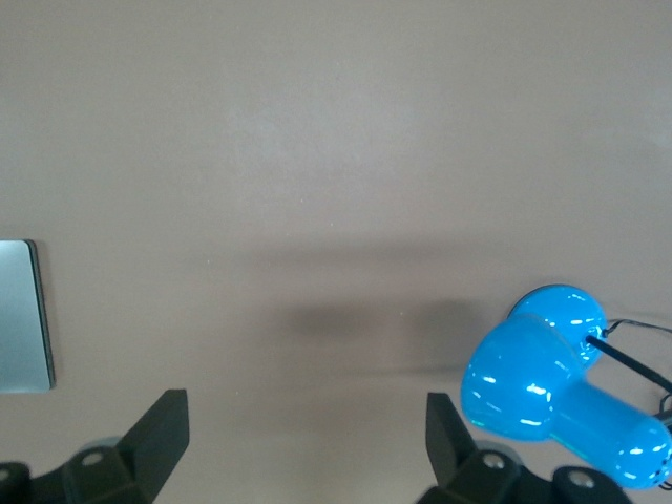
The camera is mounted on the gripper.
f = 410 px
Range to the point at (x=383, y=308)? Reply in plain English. Maybe 55.0 centimetres.
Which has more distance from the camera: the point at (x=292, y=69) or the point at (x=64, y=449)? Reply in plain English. That would be the point at (x=64, y=449).
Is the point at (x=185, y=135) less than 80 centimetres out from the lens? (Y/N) Y
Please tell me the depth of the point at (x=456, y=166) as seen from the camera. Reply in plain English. 52.1 centimetres, roughly.
